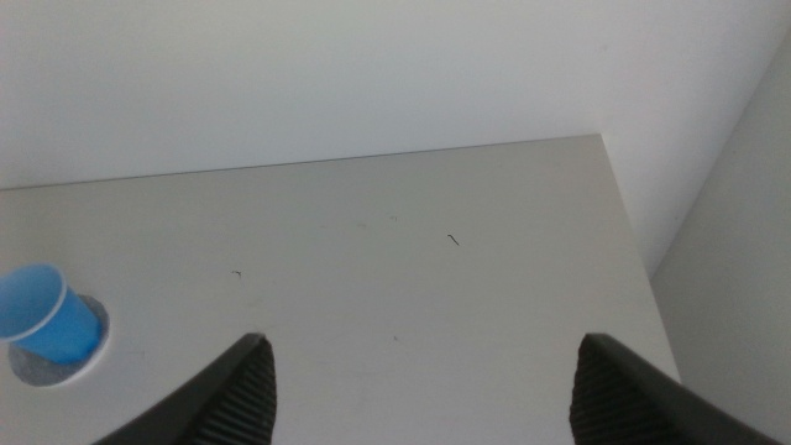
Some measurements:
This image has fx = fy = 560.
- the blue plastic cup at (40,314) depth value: 46.0 cm.
